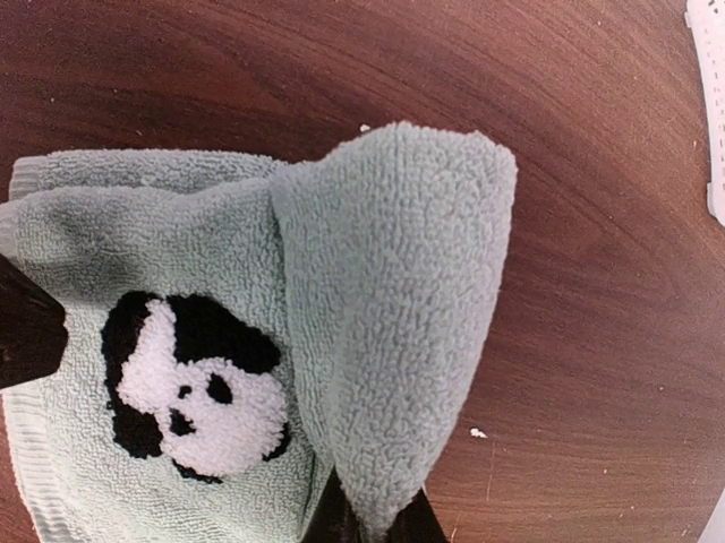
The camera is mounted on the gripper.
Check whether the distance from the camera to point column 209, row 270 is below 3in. no
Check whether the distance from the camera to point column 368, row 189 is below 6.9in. yes
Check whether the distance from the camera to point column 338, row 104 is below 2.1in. no
